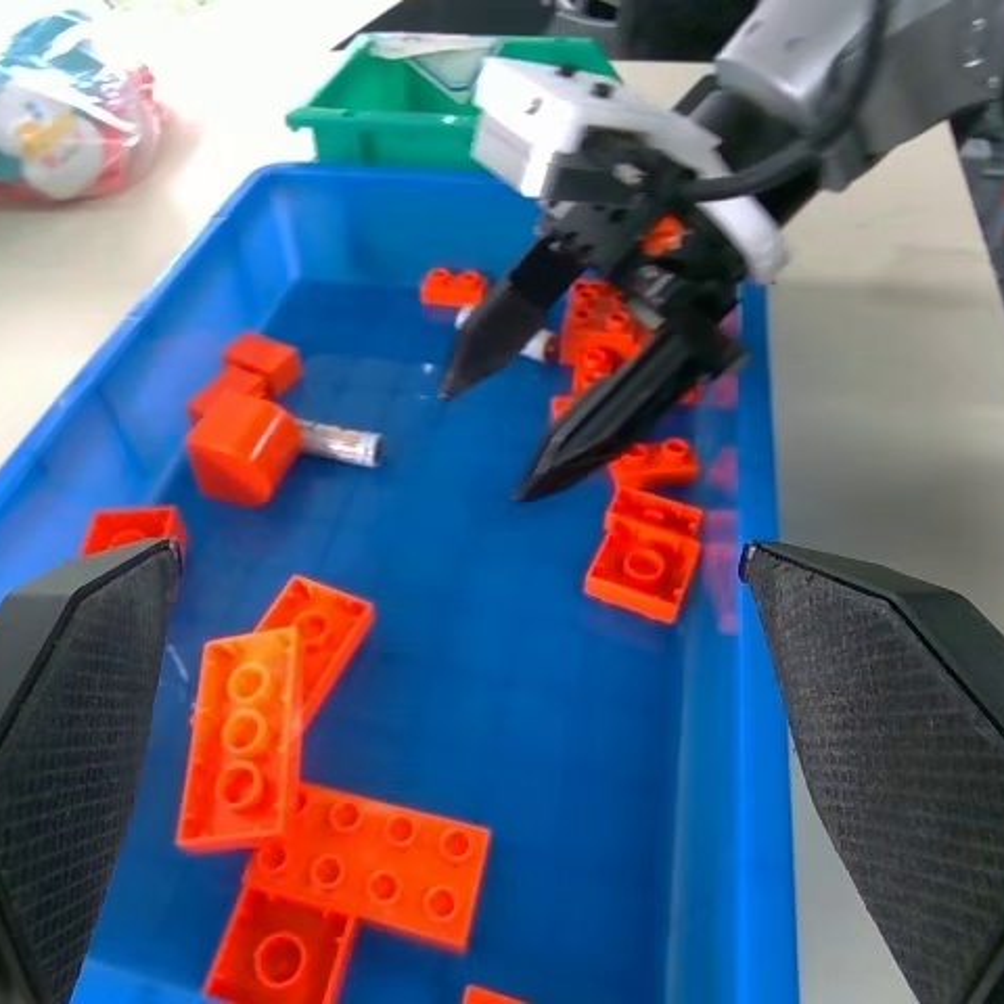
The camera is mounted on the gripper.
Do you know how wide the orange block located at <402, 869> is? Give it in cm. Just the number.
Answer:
2.7
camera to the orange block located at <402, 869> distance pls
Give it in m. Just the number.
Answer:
0.201
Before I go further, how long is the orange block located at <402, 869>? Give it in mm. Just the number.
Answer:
50
